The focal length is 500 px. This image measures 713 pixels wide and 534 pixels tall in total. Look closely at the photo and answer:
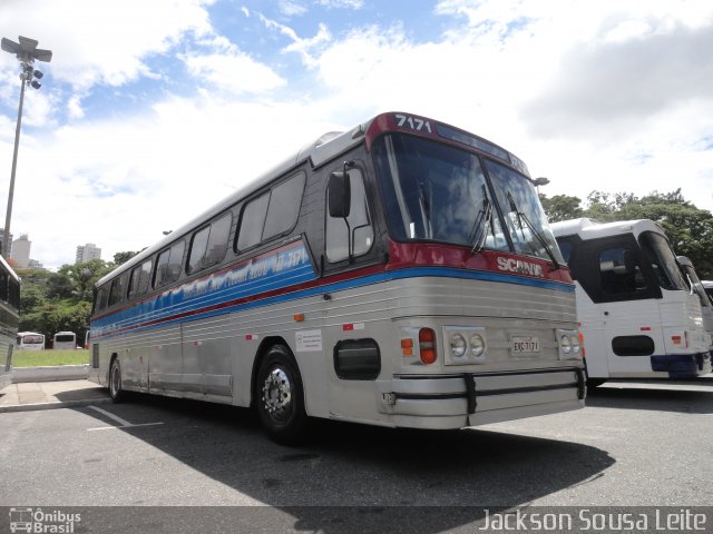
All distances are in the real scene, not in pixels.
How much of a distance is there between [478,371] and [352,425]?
3.08 metres

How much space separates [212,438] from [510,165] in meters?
4.92

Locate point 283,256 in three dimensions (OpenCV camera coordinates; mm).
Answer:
(-826, -120, 5695)

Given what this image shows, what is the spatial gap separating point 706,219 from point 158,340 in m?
41.3

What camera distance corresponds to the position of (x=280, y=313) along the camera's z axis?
5.63 meters

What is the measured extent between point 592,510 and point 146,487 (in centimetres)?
343

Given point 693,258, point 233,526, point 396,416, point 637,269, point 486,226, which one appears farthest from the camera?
point 693,258

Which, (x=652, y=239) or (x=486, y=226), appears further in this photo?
(x=652, y=239)

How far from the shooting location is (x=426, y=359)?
392 centimetres

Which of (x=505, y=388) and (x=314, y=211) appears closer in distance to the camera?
(x=505, y=388)

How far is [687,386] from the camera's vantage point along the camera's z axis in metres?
11.4

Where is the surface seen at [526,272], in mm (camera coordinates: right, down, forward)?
(1664, 49, 4930)

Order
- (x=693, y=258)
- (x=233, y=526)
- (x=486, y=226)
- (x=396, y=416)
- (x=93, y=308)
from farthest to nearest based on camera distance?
(x=693, y=258) > (x=93, y=308) > (x=486, y=226) > (x=396, y=416) > (x=233, y=526)

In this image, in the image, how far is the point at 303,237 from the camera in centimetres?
539

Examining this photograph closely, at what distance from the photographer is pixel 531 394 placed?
4.50 m

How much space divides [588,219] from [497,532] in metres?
8.46

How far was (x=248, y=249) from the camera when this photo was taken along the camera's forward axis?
652 cm

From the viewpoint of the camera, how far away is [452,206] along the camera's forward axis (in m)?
4.58

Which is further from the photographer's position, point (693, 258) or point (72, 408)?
point (693, 258)

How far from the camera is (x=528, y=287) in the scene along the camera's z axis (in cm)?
490

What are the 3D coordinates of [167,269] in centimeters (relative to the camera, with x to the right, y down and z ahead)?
(-354, 5, 945)

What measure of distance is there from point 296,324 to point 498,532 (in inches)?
115

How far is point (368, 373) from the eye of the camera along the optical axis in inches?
171
